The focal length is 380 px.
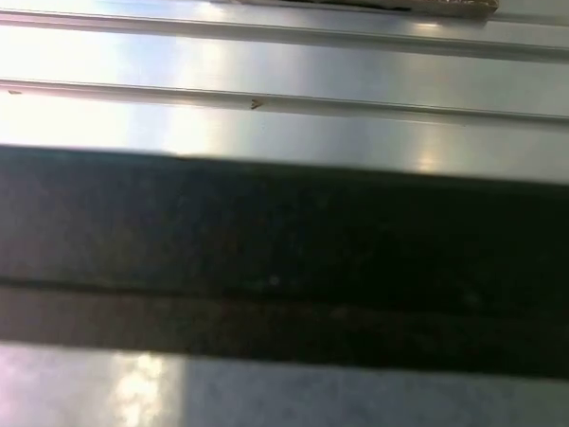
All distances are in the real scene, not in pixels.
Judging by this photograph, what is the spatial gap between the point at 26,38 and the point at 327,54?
166 mm

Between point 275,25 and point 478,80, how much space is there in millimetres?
115

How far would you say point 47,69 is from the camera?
202 mm

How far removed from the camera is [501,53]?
0.208 meters

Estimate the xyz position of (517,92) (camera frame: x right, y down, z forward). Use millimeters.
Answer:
(127, -66, 204)

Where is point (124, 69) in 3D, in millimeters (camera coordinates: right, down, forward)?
(-87, -79, 203)

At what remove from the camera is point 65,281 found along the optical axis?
203mm

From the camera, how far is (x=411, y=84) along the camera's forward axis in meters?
0.204

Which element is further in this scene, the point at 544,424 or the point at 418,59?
the point at 418,59

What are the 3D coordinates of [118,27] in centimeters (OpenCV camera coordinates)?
(-9.2, -10.3, 20.7)

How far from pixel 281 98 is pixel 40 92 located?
0.430 ft

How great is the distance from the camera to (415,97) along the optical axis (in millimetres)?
203

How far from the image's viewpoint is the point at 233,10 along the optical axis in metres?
0.208

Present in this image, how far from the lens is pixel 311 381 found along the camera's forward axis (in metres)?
0.192

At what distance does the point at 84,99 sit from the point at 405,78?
0.570 ft

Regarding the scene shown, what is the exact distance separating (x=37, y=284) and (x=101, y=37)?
141 mm

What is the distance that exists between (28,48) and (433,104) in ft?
0.731

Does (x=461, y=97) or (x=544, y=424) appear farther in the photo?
(x=461, y=97)

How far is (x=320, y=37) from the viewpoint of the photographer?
8.20 inches

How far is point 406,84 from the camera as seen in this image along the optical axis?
0.204 meters
